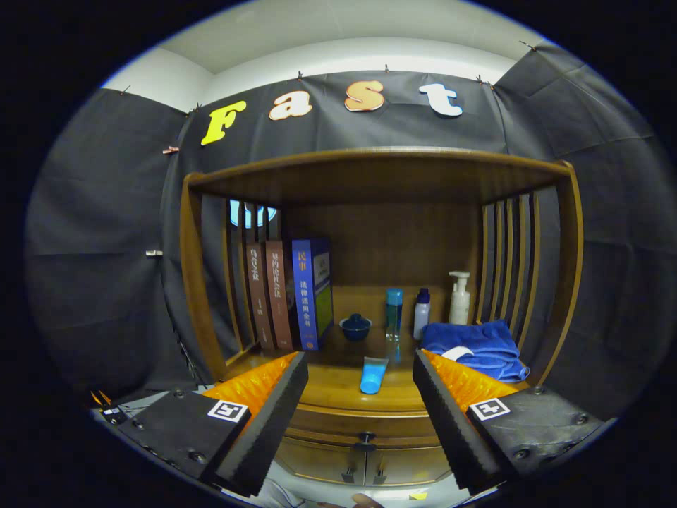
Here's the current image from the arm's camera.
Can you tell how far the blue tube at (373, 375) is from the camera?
approximately 12.6 inches
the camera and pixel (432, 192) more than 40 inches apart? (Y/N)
N
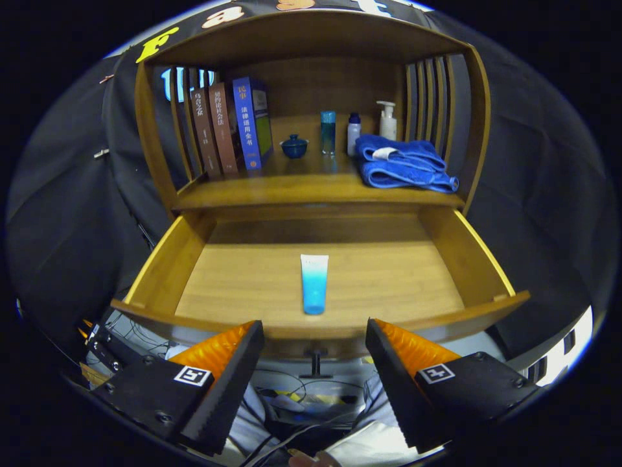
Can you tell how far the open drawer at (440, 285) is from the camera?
approximately 13.2 inches
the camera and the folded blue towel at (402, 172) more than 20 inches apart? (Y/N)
N
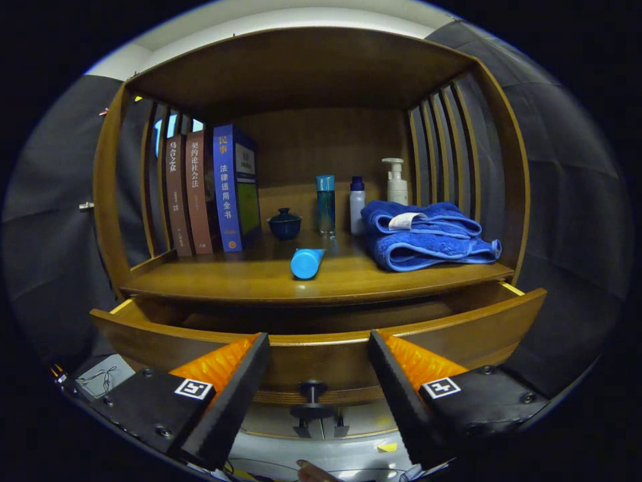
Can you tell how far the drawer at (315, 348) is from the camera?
approximately 5.1 inches
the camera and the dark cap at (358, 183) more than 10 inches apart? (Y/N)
Y
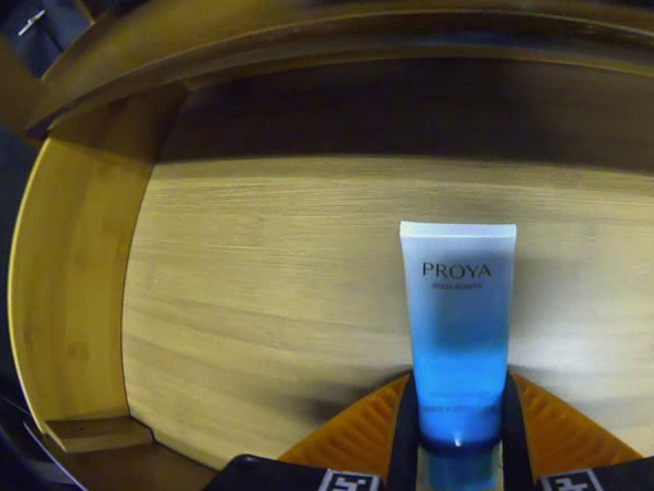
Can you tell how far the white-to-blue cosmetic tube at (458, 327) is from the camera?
approximately 4.2 inches
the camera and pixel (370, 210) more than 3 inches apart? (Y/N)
Y
